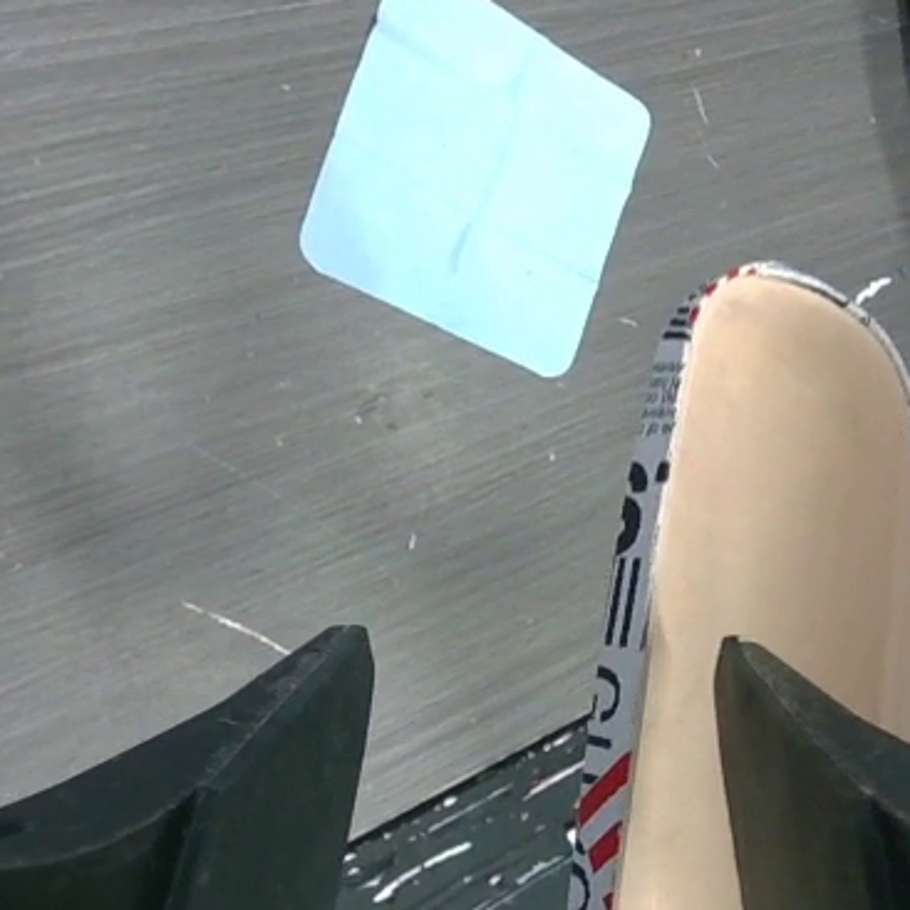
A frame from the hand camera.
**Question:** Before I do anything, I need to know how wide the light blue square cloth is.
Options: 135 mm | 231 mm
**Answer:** 135 mm

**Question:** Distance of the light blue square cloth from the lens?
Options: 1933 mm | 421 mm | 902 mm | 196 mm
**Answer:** 421 mm

